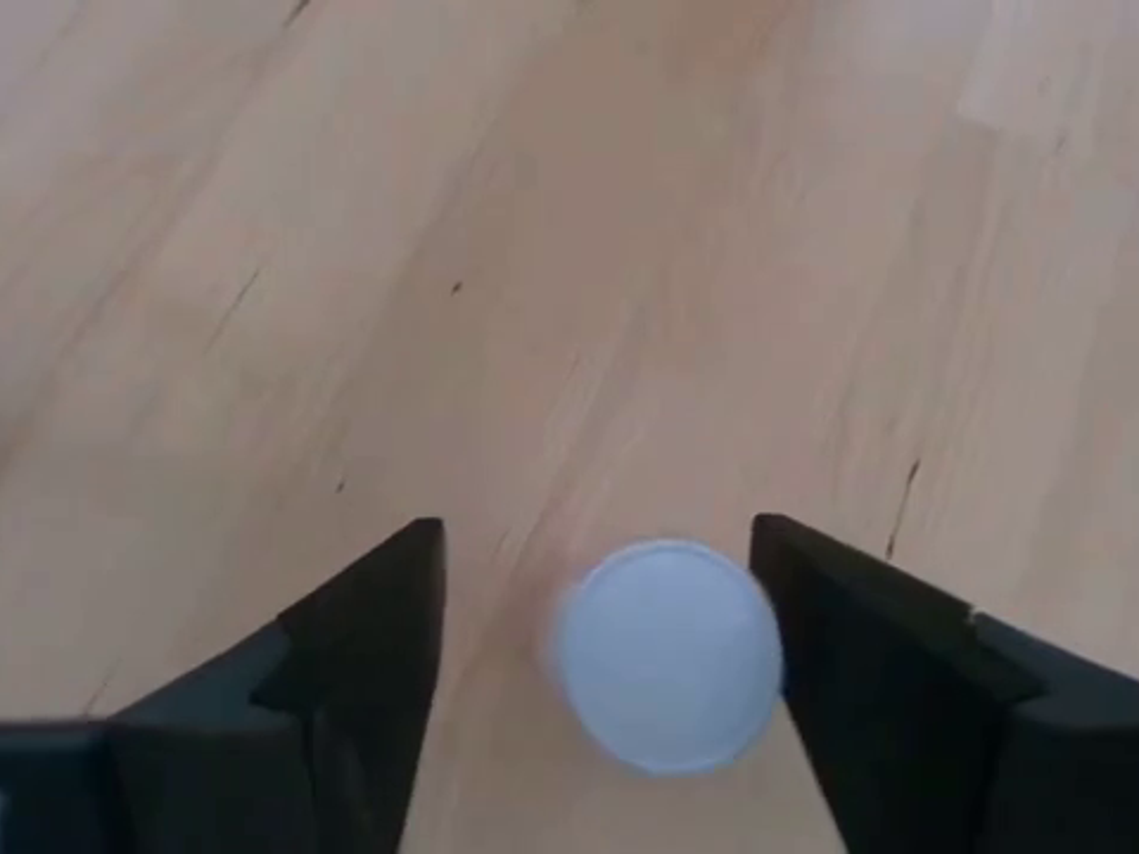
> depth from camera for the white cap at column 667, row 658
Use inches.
about 3.5 in
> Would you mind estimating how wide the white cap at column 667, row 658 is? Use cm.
about 2.7 cm
